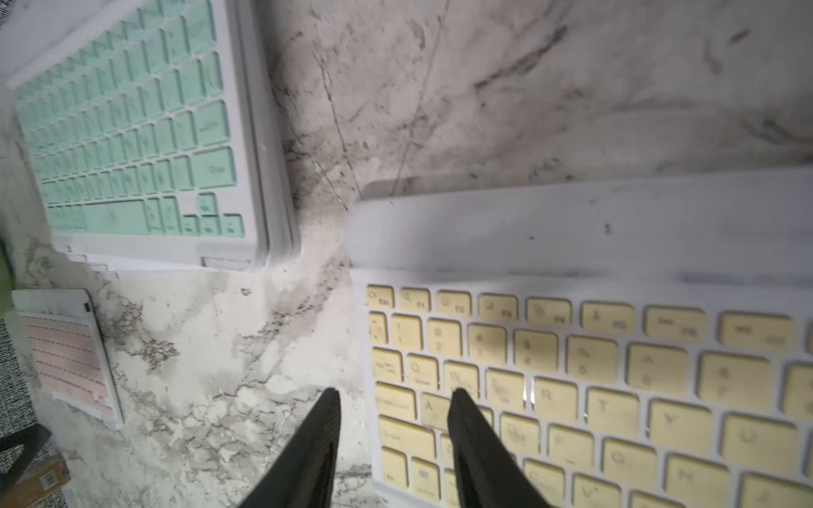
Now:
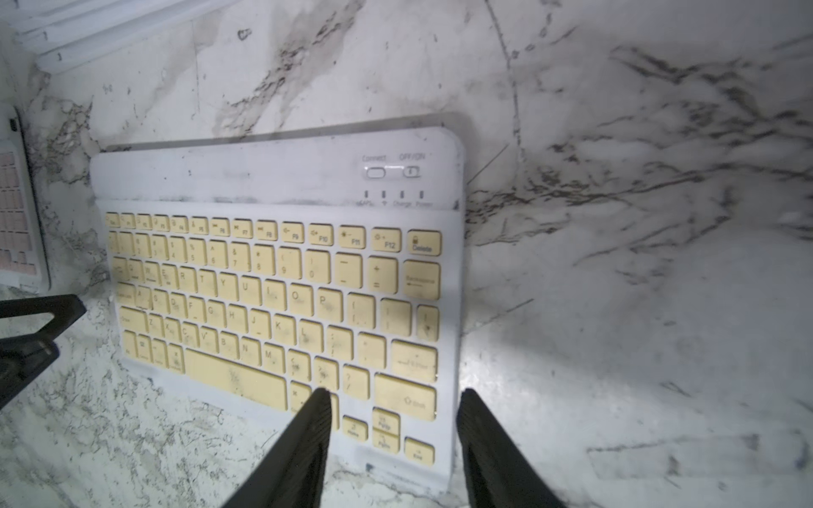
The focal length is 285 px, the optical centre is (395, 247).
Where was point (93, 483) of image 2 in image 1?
out of view
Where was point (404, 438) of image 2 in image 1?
out of view
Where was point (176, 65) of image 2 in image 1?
[200, 298]
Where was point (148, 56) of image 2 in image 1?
[180, 286]
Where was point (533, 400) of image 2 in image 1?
out of view
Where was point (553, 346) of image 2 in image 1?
out of view
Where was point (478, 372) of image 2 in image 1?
out of view
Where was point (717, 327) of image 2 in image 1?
out of view
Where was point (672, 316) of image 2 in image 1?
out of view
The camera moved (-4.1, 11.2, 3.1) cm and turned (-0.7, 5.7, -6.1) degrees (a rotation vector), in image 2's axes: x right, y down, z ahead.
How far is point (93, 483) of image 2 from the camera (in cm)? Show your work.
Same point in image 1: out of view, so can't triangulate
Depth ≈ 27.4 cm
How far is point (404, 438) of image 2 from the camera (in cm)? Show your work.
Same point in image 1: out of view, so can't triangulate
Depth ≈ 13.7 cm
